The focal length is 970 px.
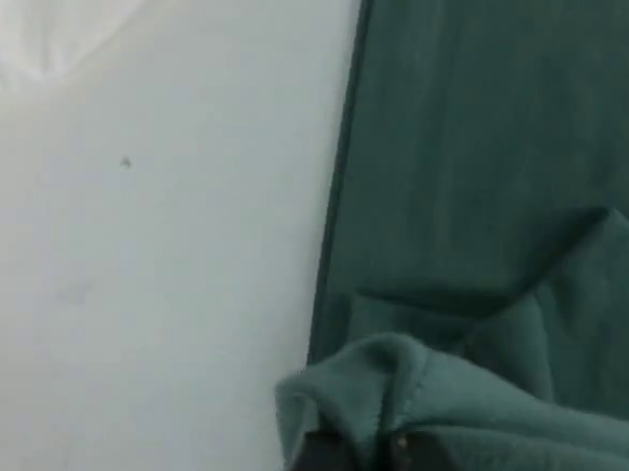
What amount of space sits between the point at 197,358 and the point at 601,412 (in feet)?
0.45

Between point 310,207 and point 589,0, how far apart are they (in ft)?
0.39

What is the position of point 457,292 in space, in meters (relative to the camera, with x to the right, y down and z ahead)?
(0.049, 0.020, 0.331)

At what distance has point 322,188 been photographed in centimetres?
34.1

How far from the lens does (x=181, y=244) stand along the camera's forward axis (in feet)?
1.13

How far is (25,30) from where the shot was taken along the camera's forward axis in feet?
1.11

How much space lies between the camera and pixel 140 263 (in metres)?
0.35

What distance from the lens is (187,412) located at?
1.116ft

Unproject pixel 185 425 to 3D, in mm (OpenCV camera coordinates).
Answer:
(-45, 66, 340)

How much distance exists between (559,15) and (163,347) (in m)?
0.18

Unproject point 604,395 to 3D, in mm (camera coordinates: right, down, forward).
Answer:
(96, 53, 319)

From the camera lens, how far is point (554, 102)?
33.1 cm

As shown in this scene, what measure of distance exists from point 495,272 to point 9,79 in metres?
0.18

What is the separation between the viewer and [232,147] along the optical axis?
1.134 ft

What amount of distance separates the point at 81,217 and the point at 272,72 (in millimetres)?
85

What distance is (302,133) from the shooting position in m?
0.34

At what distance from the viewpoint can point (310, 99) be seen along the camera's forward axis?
0.34 m

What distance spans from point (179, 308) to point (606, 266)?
0.482 ft
